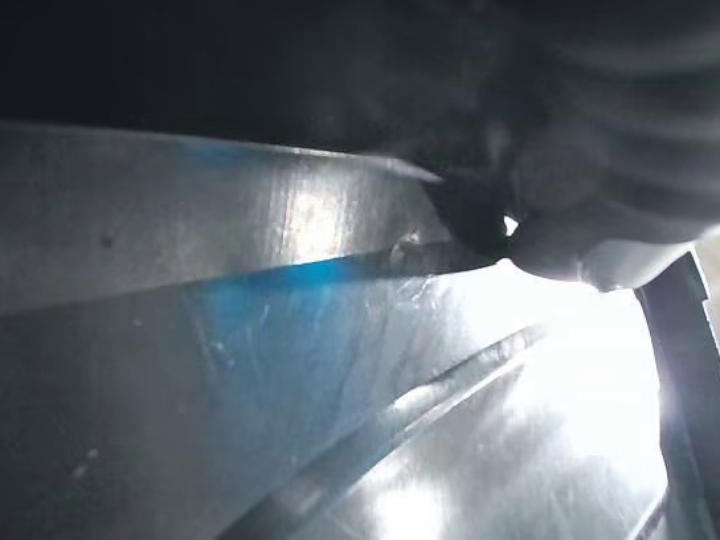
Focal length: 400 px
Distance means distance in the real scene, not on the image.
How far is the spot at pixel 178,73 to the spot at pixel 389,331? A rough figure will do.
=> 5 cm
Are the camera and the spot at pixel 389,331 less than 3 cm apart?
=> nope
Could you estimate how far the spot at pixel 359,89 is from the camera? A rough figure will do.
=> 6 cm
